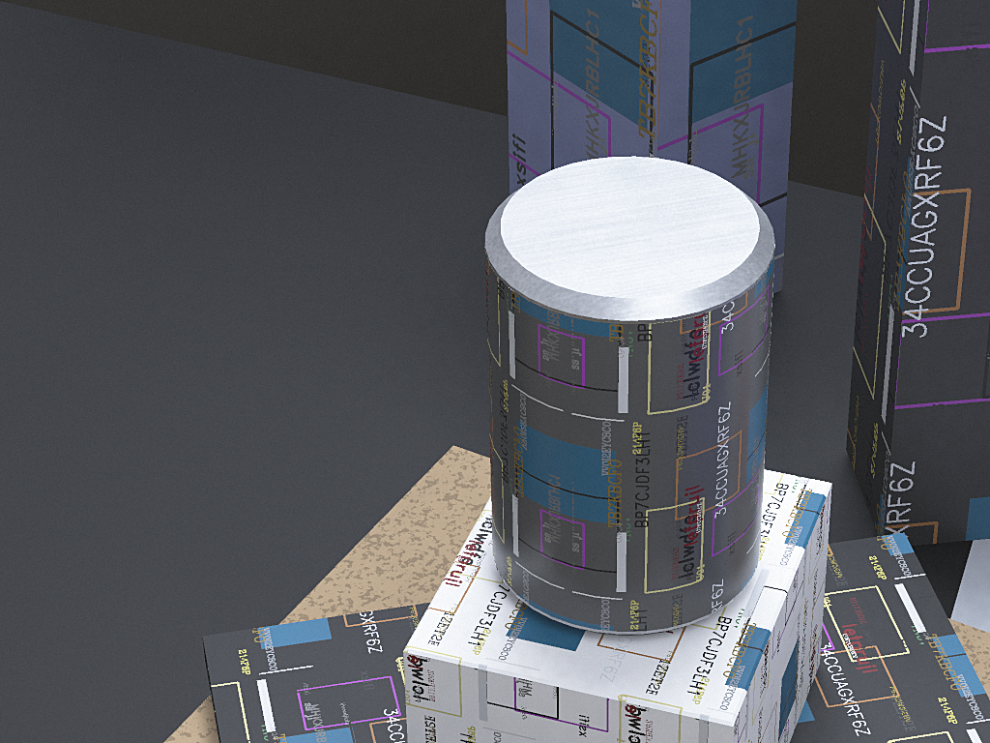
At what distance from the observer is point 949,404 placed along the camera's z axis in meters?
0.951

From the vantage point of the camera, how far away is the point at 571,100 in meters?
1.071

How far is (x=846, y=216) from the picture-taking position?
1167 millimetres

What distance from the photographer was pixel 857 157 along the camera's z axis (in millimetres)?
1485

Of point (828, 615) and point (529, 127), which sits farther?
point (529, 127)

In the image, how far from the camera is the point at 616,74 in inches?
40.91

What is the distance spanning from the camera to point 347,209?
117.9cm

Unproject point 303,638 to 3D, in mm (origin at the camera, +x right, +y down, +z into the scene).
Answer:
(-59, 82, 842)

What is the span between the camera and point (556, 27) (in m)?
1.061

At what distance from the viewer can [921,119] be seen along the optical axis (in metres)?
0.880

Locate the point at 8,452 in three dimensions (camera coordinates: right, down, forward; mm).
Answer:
(-186, 31, 1045)

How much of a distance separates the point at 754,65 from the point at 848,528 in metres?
0.183

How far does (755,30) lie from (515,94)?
11.4cm

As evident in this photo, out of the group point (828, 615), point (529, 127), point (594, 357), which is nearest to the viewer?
point (594, 357)

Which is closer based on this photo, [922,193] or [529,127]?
[922,193]

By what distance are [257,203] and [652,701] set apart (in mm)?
517

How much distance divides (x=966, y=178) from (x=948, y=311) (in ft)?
0.173

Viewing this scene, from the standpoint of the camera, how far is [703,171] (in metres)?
0.716

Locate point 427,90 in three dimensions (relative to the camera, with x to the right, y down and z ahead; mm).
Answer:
(-39, -163, 1590)

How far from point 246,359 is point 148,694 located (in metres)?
0.196

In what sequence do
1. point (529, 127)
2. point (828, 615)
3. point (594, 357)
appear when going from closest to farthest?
1. point (594, 357)
2. point (828, 615)
3. point (529, 127)

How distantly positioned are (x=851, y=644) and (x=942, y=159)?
0.166m
